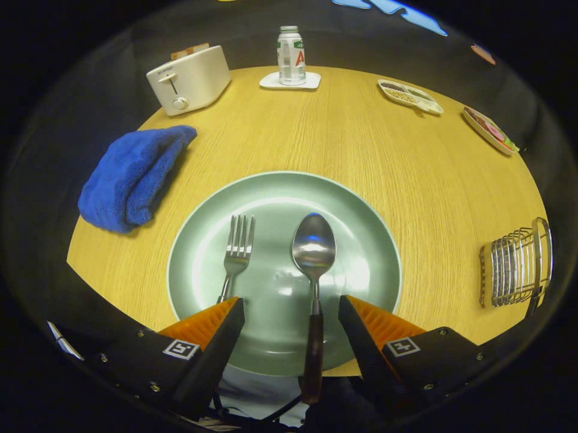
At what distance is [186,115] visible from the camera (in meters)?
0.312

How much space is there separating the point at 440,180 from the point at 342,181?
0.151m

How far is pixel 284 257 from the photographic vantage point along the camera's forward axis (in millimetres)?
167

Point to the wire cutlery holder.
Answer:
[517,265]

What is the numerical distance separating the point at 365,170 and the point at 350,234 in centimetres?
10.6

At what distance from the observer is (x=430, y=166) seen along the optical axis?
224mm

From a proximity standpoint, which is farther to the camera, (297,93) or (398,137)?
(297,93)

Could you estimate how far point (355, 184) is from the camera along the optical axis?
0.210 metres

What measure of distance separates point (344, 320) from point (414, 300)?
0.261ft

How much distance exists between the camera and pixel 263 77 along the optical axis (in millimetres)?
395

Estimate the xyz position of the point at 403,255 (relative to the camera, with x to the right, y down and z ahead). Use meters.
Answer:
(0.111, 0.043, 0.166)

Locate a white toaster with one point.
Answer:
[189, 79]

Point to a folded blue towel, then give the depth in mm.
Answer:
(134,175), 168 mm

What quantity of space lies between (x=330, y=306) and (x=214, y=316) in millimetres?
93

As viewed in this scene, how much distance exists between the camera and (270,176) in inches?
7.05

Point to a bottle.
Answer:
(291, 54)

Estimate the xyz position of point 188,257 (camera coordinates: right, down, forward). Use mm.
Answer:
(-92, 42, 160)

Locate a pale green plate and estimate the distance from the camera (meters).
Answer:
(373, 253), 0.155 meters

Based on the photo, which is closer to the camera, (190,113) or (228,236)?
(228,236)

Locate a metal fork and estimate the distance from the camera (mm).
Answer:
(237, 249), 168 mm

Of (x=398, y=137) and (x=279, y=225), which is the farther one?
(x=398, y=137)

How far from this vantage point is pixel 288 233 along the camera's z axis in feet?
0.579

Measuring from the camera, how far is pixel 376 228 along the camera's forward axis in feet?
0.509
